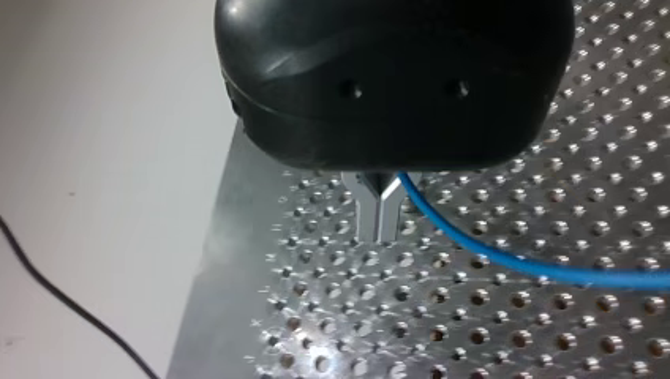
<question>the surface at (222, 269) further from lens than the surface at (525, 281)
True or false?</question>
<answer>True.</answer>
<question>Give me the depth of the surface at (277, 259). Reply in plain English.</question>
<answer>Its depth is about 296 millimetres.</answer>
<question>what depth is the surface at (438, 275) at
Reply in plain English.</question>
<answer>I'd say 265 millimetres.</answer>
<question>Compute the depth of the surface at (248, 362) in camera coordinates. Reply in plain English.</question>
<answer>I'd estimate 271 millimetres.</answer>
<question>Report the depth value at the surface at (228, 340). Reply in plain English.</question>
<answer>It's 280 millimetres away.</answer>
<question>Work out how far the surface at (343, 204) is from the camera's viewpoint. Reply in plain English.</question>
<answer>Maybe 301 millimetres.</answer>
